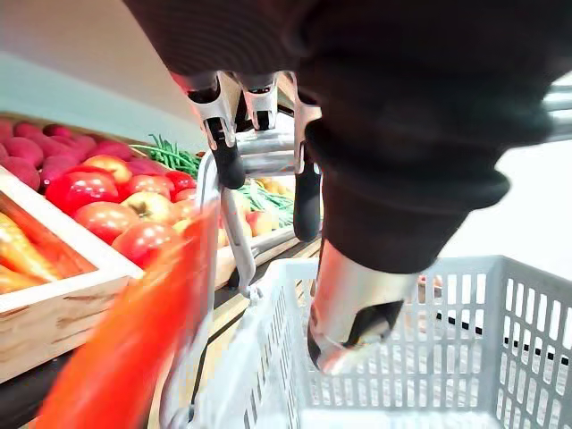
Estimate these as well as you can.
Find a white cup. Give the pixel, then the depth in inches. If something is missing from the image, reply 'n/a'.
n/a

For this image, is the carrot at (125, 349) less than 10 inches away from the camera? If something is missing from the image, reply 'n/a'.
Yes.

